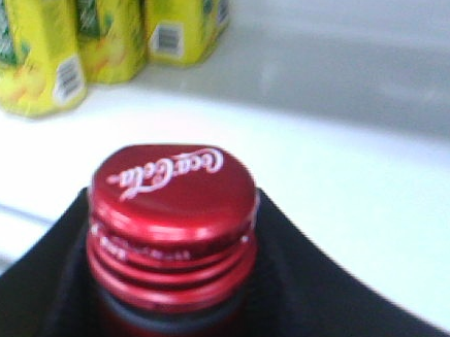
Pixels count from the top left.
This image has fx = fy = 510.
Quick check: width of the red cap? 27 mm
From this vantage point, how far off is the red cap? 79 mm
